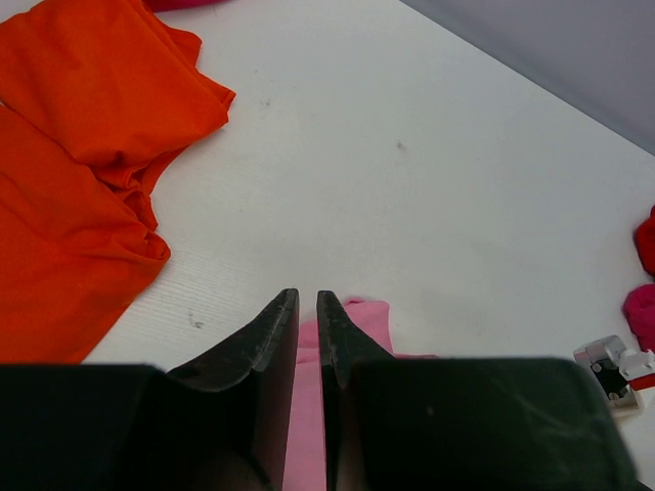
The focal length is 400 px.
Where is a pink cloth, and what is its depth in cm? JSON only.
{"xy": [640, 301], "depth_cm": 66.1}
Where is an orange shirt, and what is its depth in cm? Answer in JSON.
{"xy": [105, 96], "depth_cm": 35.8}
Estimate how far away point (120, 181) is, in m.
0.36
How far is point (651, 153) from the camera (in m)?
0.82
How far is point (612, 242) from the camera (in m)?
0.69
